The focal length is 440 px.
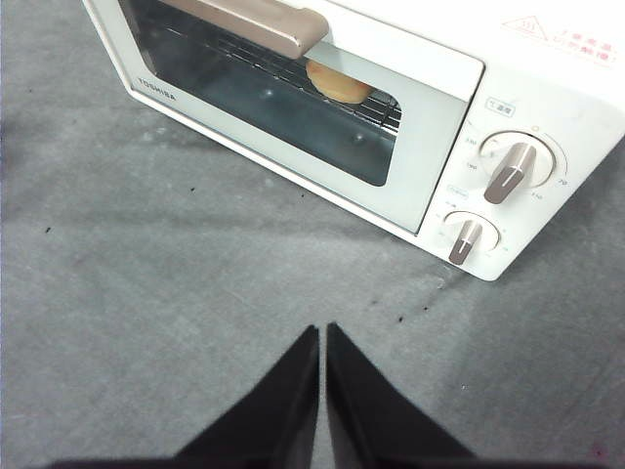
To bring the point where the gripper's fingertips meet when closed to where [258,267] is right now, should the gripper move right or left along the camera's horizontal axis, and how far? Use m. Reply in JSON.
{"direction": "left", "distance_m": 0.052}

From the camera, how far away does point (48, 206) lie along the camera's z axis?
0.388 m

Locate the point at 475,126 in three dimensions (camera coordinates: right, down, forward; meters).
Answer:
(0.079, -0.054, 0.224)

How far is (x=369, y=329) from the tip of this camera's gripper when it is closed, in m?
0.223

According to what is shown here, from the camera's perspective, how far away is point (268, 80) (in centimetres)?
43.7

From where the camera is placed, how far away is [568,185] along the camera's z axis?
0.220 m

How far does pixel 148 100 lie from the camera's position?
1.366ft

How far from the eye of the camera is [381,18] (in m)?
0.206

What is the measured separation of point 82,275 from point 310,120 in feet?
0.780

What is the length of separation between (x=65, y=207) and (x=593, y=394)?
44.7 cm

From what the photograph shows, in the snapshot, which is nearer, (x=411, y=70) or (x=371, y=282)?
(x=411, y=70)

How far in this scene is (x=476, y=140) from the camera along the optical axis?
0.230 m

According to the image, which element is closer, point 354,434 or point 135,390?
point 354,434

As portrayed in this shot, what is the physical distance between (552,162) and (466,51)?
68 millimetres

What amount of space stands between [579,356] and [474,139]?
206 mm

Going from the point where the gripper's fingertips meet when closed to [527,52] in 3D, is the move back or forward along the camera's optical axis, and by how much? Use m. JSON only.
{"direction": "forward", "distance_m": 0.067}

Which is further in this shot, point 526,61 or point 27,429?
point 27,429

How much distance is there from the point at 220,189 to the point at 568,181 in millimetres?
281

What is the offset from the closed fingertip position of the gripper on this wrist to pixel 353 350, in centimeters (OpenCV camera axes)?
(0.7, -0.2, -1.9)

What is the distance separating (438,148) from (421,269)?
0.449 feet

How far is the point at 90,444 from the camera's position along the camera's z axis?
29.8 centimetres

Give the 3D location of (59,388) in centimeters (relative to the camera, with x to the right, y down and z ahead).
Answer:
(-18.7, 11.1, 31.6)

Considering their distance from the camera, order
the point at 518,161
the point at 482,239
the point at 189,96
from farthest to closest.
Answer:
the point at 189,96 → the point at 482,239 → the point at 518,161

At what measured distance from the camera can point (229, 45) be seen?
1.453 ft

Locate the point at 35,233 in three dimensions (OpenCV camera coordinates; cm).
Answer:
(-24.2, 0.0, 37.6)

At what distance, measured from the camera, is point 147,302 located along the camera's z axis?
347mm

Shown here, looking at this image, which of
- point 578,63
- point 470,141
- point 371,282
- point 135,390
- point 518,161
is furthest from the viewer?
point 371,282
